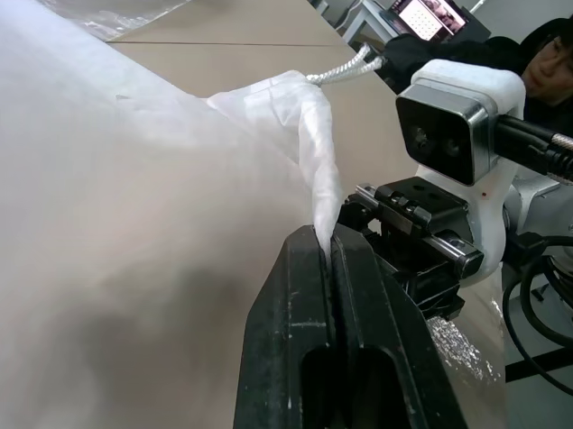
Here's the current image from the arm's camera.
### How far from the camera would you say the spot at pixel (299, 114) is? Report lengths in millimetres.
I'd say 134 mm.

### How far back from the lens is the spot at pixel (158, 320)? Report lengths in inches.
Depth: 5.7 in.

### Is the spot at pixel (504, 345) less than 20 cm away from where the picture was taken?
No.

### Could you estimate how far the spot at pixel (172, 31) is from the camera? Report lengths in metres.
That's 0.290 m.

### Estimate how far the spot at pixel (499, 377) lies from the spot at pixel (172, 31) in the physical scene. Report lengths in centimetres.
Best guess: 38.4 cm.

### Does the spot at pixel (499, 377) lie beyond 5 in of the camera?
Yes.

